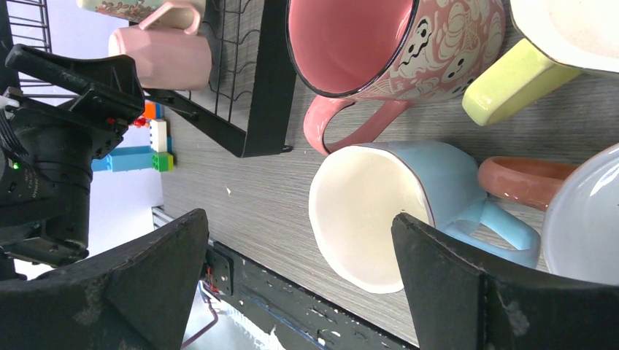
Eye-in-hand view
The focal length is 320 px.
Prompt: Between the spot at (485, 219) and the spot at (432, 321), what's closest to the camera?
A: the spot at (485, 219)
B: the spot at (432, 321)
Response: B

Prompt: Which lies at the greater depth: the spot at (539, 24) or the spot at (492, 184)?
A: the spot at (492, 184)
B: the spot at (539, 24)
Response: A

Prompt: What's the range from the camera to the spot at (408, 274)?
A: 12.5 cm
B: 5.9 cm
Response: A

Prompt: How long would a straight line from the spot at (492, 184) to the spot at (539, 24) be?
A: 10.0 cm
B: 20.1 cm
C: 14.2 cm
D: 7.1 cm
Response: D

